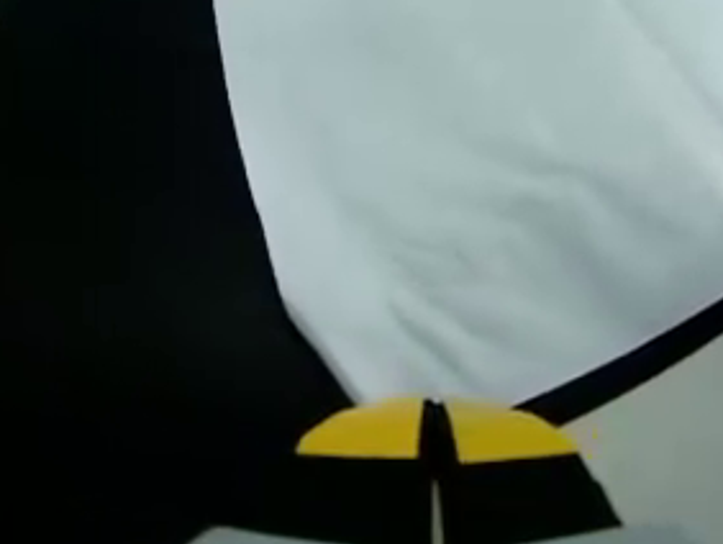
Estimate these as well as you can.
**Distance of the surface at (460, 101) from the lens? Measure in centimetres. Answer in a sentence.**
It's about 18.0 centimeters away.

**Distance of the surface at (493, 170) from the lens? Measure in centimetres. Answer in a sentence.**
It's about 16.5 centimeters away.

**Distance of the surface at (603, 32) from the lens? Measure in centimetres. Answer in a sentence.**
It's about 20.8 centimeters away.

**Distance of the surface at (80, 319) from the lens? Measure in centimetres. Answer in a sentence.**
It's about 13.3 centimeters away.

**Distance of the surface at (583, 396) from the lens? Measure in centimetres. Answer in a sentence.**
It's about 13.5 centimeters away.

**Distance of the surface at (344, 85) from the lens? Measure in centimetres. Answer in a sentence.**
It's about 18.0 centimeters away.

